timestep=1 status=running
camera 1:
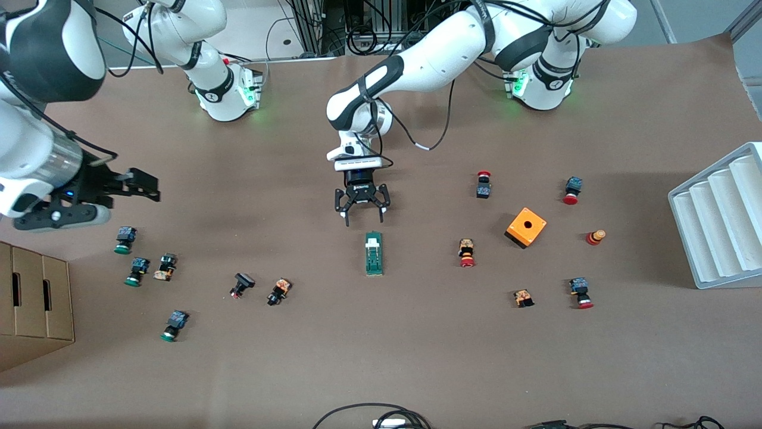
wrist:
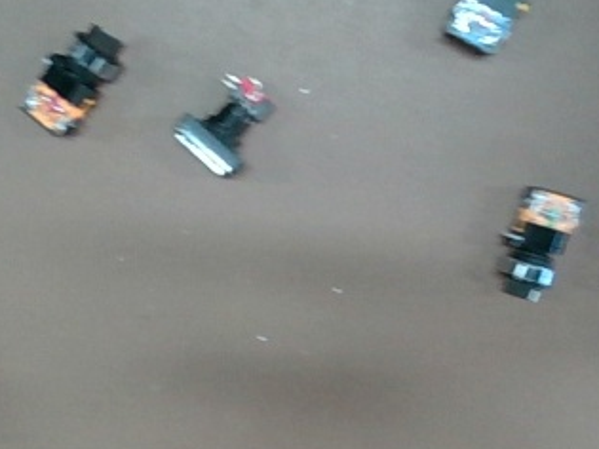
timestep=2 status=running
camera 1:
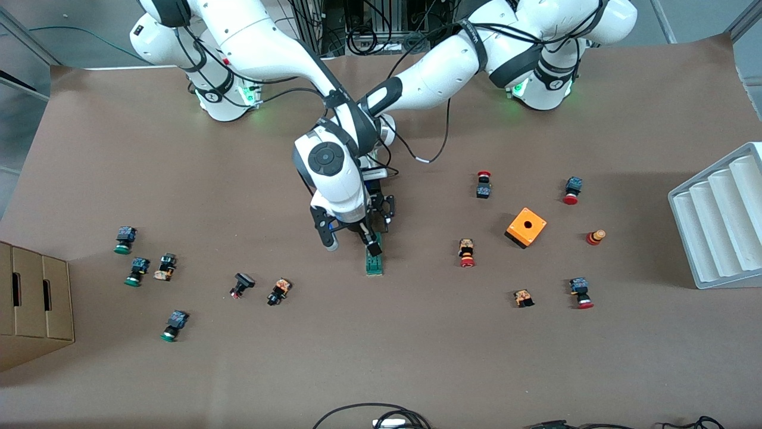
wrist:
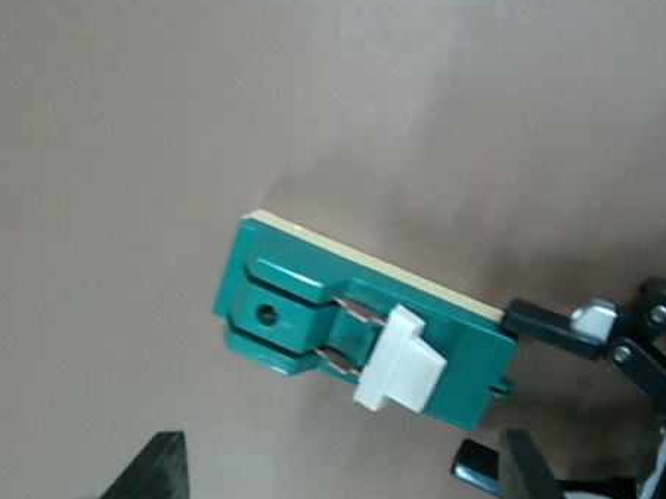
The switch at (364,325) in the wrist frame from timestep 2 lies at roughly 217 mm from the camera.
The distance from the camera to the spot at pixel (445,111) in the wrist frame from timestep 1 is 528 mm.
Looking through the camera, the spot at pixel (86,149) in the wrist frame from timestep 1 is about 533 mm away.
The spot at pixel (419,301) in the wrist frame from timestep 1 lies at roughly 547 mm from the camera.
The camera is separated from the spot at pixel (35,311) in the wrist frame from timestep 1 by 550 mm.
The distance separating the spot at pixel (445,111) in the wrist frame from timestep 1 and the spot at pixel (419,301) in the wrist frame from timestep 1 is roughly 138 mm.
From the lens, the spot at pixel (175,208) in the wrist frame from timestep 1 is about 539 mm away.
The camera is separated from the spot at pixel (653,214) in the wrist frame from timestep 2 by 210 mm.
